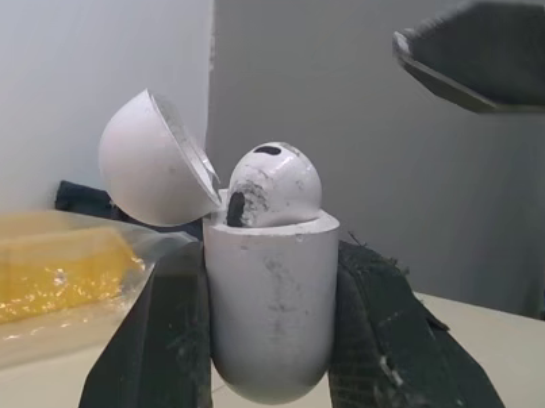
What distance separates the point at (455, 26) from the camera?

Maybe 13.4 centimeters.

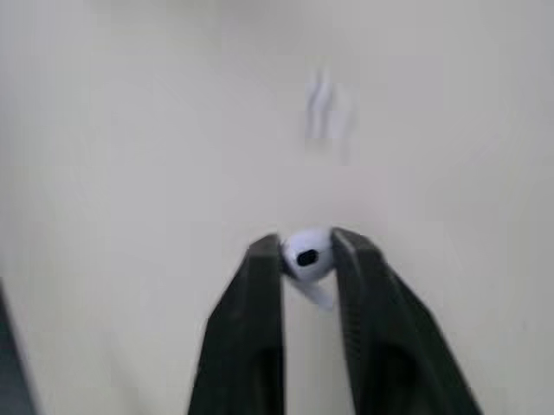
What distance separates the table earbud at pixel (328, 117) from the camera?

Maybe 17.3 centimeters.

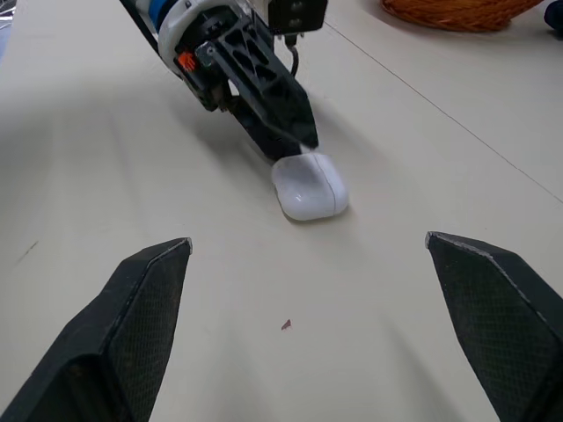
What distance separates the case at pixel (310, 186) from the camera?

Maybe 21.6 centimeters.

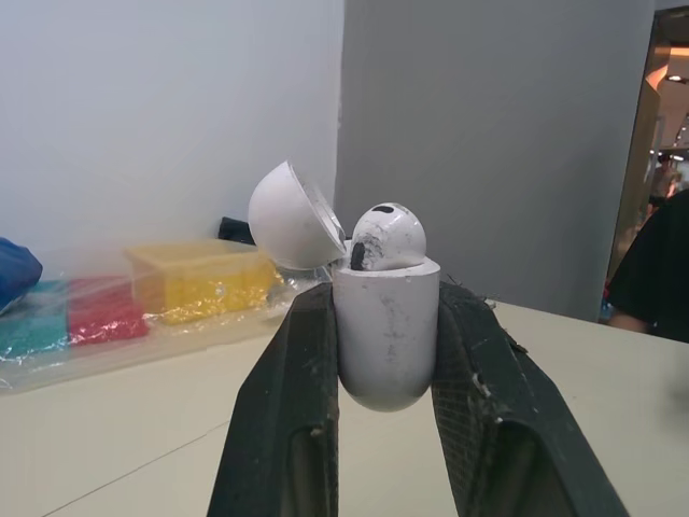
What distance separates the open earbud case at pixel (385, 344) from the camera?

Maybe 7.5 centimeters.

